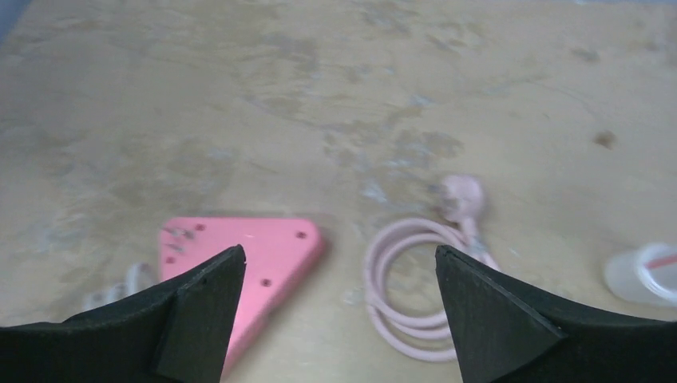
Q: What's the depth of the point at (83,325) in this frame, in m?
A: 0.062 meters.
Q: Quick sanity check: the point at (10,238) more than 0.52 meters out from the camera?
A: No.
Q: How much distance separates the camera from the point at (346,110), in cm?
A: 33.9 centimeters.
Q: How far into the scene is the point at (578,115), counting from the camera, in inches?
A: 11.9 inches.
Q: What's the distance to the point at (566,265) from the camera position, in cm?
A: 26.0 centimeters.
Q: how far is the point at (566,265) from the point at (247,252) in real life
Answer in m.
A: 0.243 meters.
